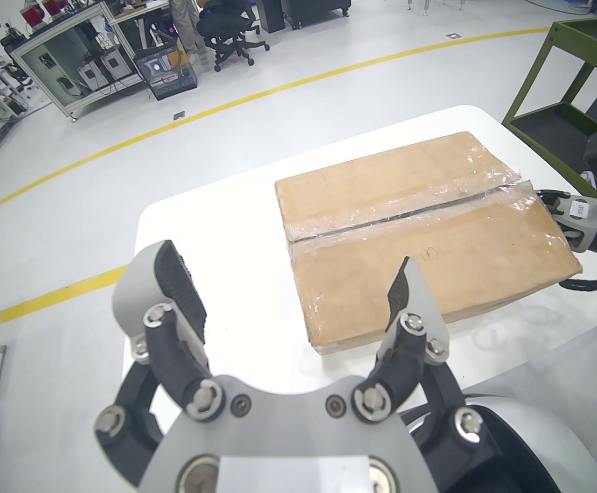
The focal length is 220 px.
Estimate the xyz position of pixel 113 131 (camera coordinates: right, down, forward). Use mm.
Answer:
(-1761, -1157, 2104)

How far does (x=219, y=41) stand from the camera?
7.501ft

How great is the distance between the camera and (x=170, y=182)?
1.570 m

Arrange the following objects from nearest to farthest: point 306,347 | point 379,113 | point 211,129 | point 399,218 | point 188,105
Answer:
1. point 399,218
2. point 306,347
3. point 379,113
4. point 211,129
5. point 188,105

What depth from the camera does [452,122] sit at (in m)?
0.559

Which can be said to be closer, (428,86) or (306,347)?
(306,347)

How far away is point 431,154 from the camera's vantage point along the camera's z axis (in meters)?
0.308

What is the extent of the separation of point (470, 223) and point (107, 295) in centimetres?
158.4

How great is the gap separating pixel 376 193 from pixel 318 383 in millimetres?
296

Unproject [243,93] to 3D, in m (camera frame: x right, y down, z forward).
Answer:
(-0.435, -1.444, 2.030)

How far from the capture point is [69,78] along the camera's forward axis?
215.3cm

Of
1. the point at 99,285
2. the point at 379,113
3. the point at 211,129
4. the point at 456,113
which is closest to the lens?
the point at 456,113

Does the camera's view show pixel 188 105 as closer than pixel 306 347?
No

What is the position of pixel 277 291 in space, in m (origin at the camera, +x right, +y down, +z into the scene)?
(-0.023, 0.083, 0.427)

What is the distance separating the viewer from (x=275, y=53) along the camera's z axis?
2363mm

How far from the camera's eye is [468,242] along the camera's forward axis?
0.241 meters

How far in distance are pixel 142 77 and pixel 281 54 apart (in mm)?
1458

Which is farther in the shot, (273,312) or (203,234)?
(203,234)

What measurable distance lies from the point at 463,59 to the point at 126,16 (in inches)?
121.85

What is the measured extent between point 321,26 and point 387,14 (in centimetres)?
86.4

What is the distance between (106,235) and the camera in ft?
4.682

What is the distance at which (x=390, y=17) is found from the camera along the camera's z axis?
8.127 feet

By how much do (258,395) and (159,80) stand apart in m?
3.012
